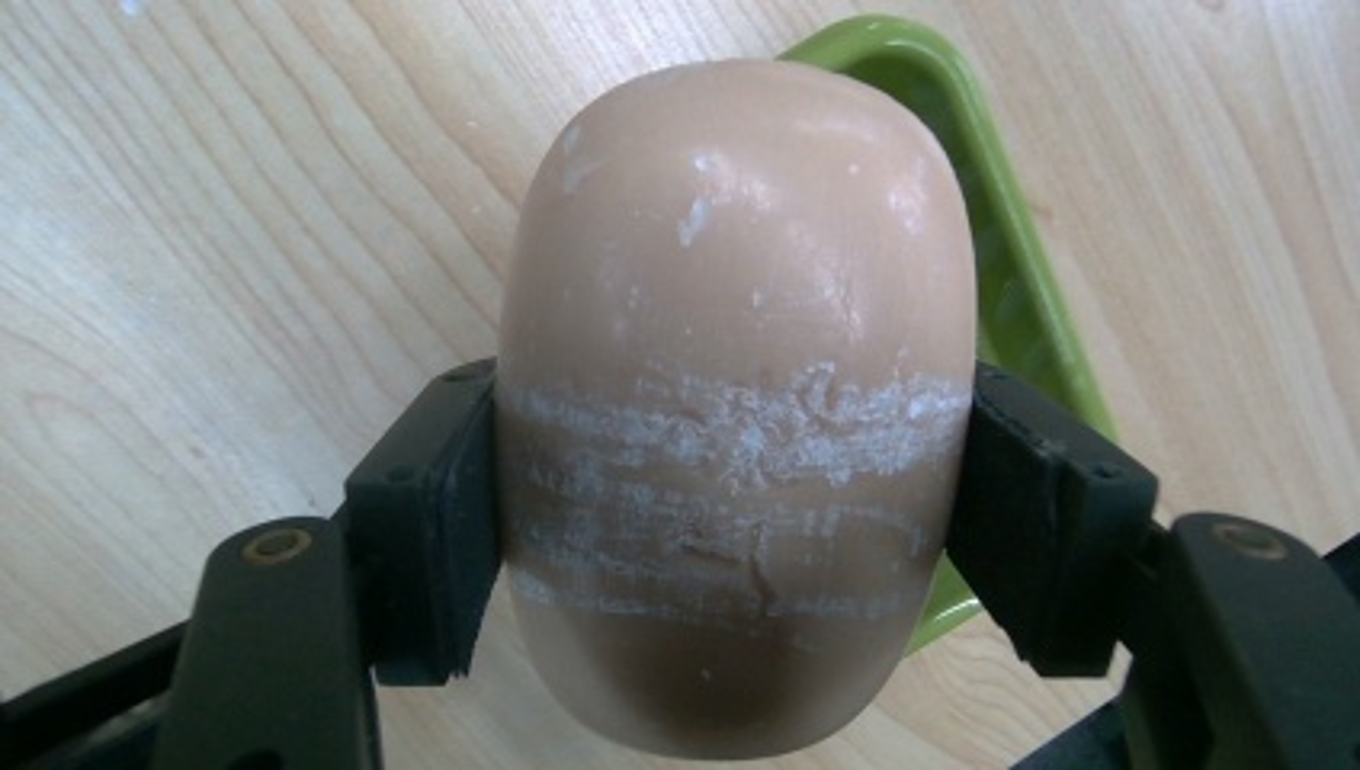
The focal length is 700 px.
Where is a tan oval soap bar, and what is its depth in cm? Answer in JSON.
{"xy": [732, 376], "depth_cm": 6.9}
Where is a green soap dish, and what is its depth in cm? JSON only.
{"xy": [880, 49], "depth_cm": 11.9}
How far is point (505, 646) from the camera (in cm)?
18.8
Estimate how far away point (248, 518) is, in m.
0.17
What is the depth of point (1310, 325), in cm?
19.7
